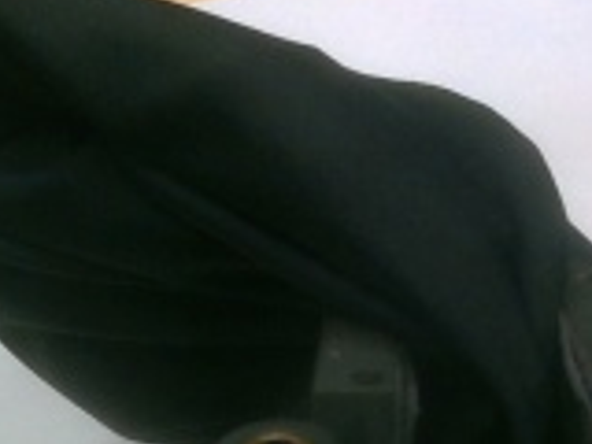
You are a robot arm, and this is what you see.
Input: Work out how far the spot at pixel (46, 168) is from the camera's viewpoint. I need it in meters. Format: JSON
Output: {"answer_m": 0.103}
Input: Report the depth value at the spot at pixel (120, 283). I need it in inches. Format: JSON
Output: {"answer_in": 4.1}
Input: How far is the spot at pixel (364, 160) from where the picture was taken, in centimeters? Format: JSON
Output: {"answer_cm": 9.7}
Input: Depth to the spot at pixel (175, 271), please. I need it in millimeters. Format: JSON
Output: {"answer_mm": 102}
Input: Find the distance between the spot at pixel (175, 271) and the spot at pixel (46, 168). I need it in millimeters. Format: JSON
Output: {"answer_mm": 20}
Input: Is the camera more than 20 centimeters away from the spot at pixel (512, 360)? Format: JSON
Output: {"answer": false}
